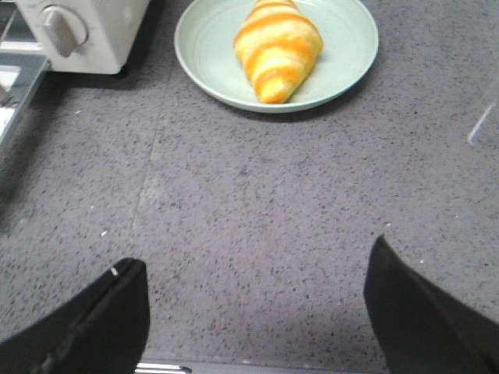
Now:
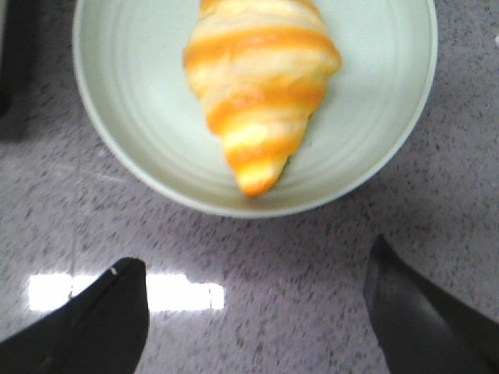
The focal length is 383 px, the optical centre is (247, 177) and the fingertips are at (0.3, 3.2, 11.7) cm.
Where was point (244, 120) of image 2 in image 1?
[267, 57]
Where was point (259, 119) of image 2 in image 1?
[275, 56]
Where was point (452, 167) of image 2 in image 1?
[400, 108]
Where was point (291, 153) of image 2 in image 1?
[294, 84]
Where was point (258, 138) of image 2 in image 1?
[274, 65]
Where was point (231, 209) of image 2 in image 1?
[257, 104]
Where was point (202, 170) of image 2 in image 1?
[240, 99]
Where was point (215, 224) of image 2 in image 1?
[245, 132]
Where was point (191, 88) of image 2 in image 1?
[237, 54]
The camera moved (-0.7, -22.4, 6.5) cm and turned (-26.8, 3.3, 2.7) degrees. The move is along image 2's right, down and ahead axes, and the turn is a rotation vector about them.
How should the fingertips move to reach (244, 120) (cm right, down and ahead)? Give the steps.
Match in image 1: (267, 57)
Lens distortion: small
Corrected for the turn = (267, 57) rotated by (26.8, -3.3, -2.7) degrees = (235, -196)
Shift in y = -196 - 120 = -316 px
Pixels from centre = -196 - 177 = -373 px
Depth = (focal length × move down - pixels from centre × move ahead) / shift = (383 × (-22.4) - (-373) × 6.5) / (-316) = (-8579.2 - (-2424.5)) / (-316) = -6154.7 / (-316) = 19.5 cm
Right of the camera = (x - centre x) × depth / focal length = (244 - 247) × 19.5 / 383 = -0.2 cm
Down from the camera = (y - centre y) × depth / focal length = (120 - 177) × 19.5 / 383 = -2.9 cm
Offset = (right, down, depth) - fingertips = (-0.2, -2.9, 19.5) - (0.3, 3.2, 11.7) = (-0.5, -6.1, 7.8) cm
Between the fingers? no
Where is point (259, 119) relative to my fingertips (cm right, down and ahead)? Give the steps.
Match in image 1: (275, 56)
Lens distortion: small
Corrected for the turn = (275, 56) rotated by (26.8, -3.3, -2.7) degrees = (245, -198)
Shift in y = -198 - 119 = -317 px
Pixels from centre = -198 - 177 = -375 px
Depth = (focal length × move down - pixels from centre × move ahead) / shift = (383 × (-22.4) - (-375) × 6.5) / (-317) = (-8579.2 - (-2437.5)) / (-317) = -6141.7 / (-317) = 19.4 cm
Right of the camera = (x - centre x) × depth / focal length = (259 - 247) × 19.4 / 383 = 0.6 cm
Down from the camera = (y - centre y) × depth / focal length = (119 - 177) × 19.4 / 383 = -2.9 cm
Offset = (right, down, depth) - fingertips = (0.6, -2.9, 19.4) - (0.3, 3.2, 11.7) = (0.3, -6.1, 7.7) cm
Between the fingers? no
